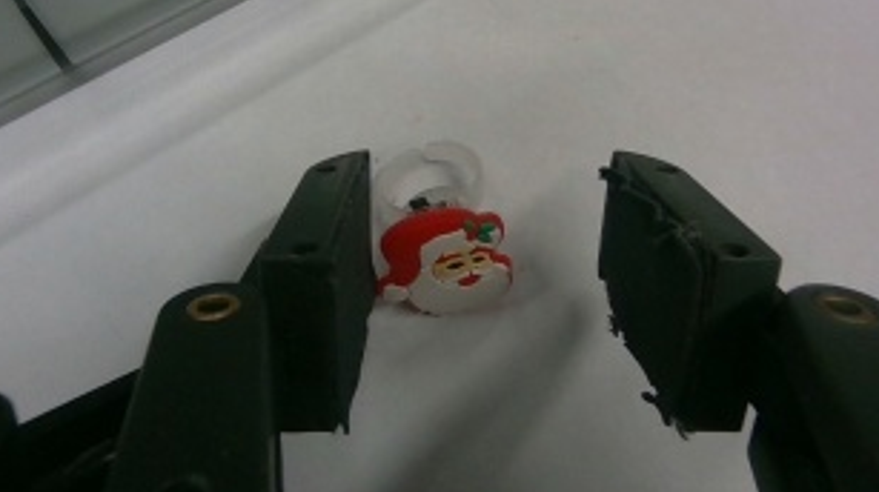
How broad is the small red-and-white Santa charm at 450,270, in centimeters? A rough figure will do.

I'd say 2 cm.

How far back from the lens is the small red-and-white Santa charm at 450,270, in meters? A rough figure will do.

0.10 m, roughly.

